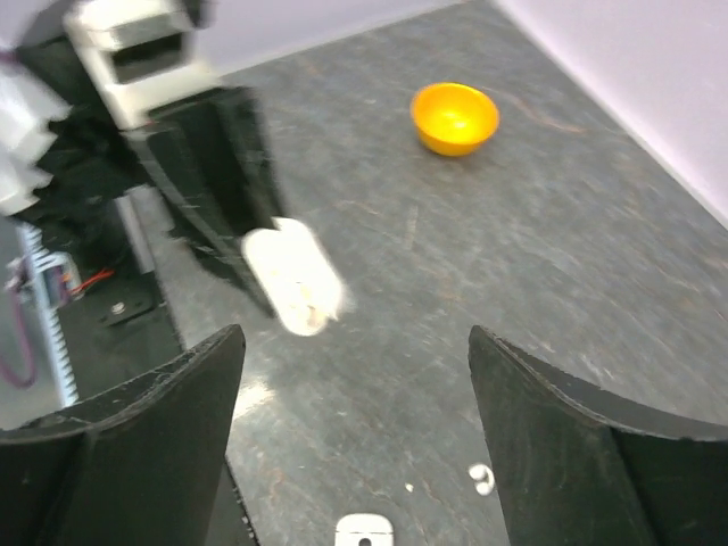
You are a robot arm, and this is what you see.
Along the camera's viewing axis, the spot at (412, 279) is 54.9 cm out.
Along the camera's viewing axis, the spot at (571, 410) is 8.0 cm out.
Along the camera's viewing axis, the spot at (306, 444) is 45.8 cm out.
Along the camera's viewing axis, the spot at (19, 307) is 50.7 cm out.
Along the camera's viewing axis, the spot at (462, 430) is 47.1 cm out.
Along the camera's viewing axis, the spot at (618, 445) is 6.4 cm out.
